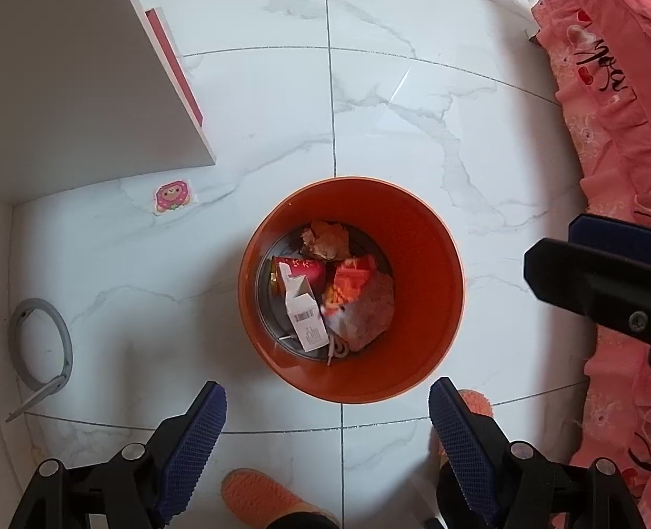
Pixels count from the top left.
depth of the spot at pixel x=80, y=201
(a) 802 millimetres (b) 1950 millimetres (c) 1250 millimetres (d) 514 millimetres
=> (d) 514 millimetres
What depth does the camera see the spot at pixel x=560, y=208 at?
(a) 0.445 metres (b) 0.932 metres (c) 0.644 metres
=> (c) 0.644 metres
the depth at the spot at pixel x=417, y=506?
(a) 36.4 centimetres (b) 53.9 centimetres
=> (b) 53.9 centimetres
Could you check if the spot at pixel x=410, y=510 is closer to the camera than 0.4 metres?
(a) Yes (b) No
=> (b) No
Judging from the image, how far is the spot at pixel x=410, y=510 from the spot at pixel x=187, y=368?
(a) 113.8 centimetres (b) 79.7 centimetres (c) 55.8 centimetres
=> (c) 55.8 centimetres
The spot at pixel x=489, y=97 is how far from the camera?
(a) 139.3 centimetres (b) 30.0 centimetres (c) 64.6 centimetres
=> (c) 64.6 centimetres
